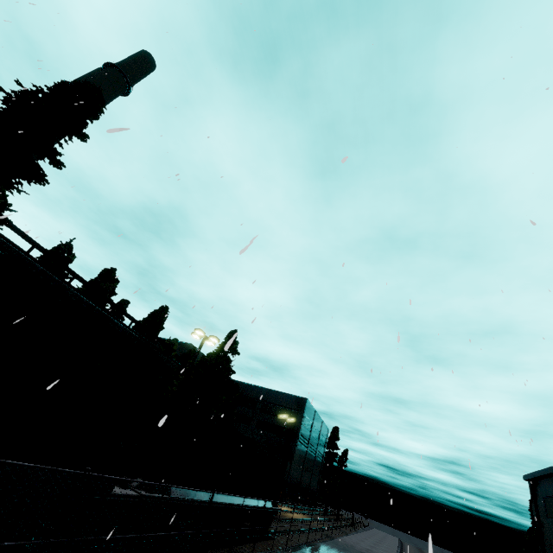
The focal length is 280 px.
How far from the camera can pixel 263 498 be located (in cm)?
1564

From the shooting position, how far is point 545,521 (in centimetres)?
4197

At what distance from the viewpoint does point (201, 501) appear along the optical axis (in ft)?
34.2

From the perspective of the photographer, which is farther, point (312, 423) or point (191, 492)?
point (312, 423)

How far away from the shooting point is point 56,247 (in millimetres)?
34469

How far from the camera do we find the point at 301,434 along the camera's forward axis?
48.1 m

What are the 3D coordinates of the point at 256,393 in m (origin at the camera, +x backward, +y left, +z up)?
(-53.12, 3.90, -22.50)

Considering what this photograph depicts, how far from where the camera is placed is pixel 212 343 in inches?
885

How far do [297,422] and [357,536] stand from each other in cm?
1619

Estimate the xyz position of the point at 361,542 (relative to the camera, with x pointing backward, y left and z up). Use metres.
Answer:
(-30.88, -9.50, -29.67)

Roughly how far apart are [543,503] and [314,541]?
1828 inches

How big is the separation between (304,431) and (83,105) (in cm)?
5329

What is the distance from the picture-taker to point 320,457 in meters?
62.2

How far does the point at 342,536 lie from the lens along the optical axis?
1209 inches

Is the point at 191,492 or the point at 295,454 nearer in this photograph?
the point at 191,492

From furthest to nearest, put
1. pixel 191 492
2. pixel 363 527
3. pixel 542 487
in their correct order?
pixel 363 527 → pixel 542 487 → pixel 191 492

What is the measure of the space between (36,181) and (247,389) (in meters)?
48.2

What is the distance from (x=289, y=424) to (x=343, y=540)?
21.4 m

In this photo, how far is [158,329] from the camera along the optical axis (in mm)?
34375

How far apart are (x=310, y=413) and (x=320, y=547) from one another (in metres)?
34.2

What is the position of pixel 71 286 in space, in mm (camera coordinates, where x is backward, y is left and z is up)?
(-5836, 4331, -210)

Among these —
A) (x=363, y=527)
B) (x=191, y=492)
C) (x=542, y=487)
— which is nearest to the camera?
(x=191, y=492)
